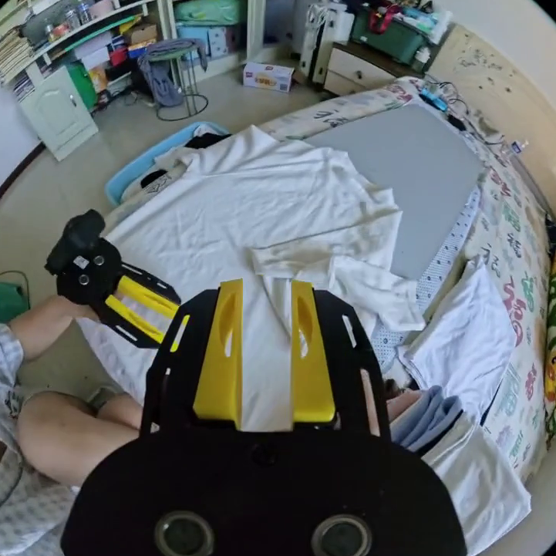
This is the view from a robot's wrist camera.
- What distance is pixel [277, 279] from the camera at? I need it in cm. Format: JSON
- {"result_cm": 48.7}
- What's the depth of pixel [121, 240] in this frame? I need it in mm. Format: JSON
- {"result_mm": 483}
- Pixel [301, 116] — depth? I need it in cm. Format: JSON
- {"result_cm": 77.3}
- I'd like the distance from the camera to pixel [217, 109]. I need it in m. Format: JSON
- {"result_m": 1.581}
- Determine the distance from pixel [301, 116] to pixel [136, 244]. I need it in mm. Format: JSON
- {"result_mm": 801}
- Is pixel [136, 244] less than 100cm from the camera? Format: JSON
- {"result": true}
